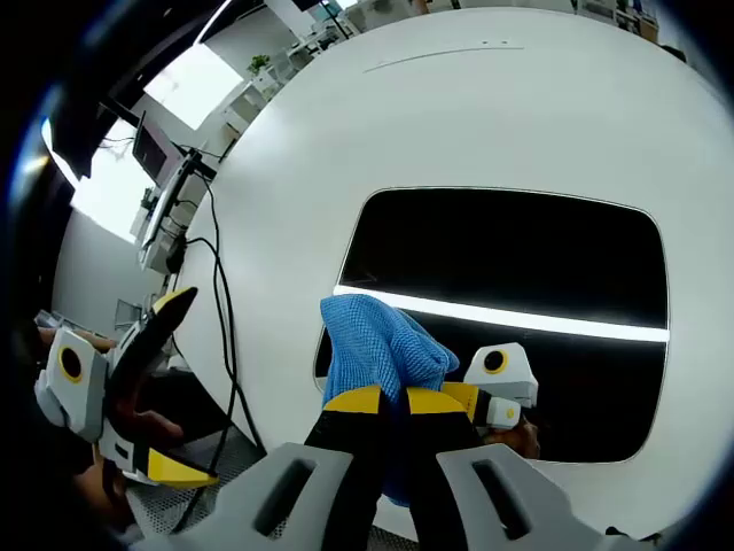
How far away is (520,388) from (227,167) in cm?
68.6

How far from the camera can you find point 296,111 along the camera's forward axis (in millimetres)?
393

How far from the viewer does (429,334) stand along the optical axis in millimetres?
135

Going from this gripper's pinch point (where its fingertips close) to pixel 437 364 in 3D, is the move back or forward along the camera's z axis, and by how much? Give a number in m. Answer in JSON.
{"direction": "back", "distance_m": 0.021}

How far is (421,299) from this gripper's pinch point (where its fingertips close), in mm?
49

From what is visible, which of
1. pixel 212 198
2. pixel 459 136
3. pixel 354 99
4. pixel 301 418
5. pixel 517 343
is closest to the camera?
pixel 517 343

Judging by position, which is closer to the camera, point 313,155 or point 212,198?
point 313,155

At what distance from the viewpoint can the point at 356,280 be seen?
171 mm

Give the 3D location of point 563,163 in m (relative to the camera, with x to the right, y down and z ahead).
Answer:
(0.140, -0.088, 0.128)

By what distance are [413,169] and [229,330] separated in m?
0.251

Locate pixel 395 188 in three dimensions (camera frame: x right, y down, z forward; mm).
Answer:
(12, -73, 184)

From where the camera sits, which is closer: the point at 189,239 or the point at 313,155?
the point at 313,155

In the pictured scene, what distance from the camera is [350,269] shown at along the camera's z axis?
0.177 meters

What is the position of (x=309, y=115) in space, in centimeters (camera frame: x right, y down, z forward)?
(-12.7, -29.5, 34.7)

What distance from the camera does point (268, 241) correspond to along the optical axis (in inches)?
9.73

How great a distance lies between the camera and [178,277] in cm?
40.8

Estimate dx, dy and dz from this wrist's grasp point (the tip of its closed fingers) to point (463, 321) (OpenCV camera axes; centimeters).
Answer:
(3.5, -3.2, 0.0)

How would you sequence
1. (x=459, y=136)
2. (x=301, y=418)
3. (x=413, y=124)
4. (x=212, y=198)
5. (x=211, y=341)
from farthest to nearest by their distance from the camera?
(x=212, y=198) → (x=211, y=341) → (x=413, y=124) → (x=459, y=136) → (x=301, y=418)

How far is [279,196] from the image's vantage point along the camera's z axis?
27.2 cm

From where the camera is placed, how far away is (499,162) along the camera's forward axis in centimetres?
15.4

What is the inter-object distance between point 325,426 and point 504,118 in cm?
25.9

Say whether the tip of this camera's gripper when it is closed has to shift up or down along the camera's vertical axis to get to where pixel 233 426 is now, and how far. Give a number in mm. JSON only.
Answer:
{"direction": "down", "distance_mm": 100}

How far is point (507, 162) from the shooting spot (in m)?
0.151

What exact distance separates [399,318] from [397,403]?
0.143 feet

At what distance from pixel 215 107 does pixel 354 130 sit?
4695 millimetres

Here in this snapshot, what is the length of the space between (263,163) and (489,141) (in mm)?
356
